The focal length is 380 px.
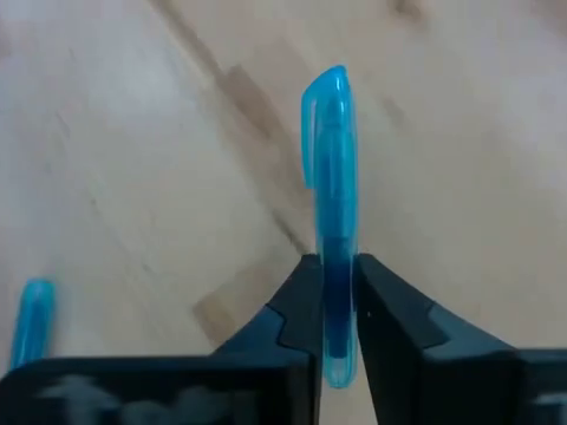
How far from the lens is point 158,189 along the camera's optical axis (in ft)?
0.47

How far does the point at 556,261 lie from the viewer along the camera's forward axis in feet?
0.39

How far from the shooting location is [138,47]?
152 millimetres

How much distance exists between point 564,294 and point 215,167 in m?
0.12

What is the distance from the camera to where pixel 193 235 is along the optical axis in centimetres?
14.1

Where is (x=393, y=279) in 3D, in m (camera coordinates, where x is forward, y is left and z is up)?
(0.087, -0.025, -0.015)

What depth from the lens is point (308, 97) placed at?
0.14 metres

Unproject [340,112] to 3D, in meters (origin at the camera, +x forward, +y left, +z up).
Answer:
(0.112, -0.017, 0.029)

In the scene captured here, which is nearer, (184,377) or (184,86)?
(184,377)

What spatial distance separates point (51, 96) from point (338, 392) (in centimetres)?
15.5

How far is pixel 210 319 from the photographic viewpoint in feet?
0.45

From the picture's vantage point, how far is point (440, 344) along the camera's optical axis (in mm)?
59

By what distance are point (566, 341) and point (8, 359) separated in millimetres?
194

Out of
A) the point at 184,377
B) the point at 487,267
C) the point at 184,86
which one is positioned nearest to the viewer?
the point at 184,377

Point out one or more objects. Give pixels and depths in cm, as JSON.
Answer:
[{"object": "blue marker", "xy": [332, 154], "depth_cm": 11.0}]

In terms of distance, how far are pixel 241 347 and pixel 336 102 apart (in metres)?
0.08

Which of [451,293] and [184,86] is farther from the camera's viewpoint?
[184,86]

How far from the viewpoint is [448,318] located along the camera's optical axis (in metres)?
0.07
